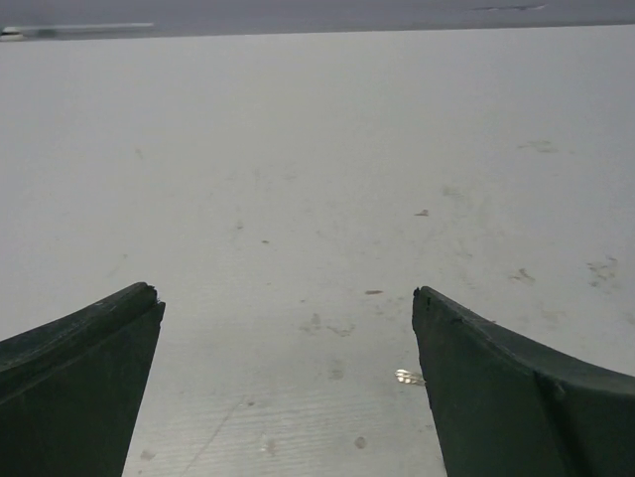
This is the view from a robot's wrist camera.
Is the camera closer to the point at (520, 102) than to the point at (97, 373)?
=> No.
Depth reading at the point at (433, 264) in mm? A rough figure will do.
=> 357 mm.
Does the point at (40, 356) appear deeper in the image than the point at (403, 339)?
=> No.
If you measured from the camera, would the point at (260, 90) or the point at (51, 231) be closer?
=> The point at (51, 231).
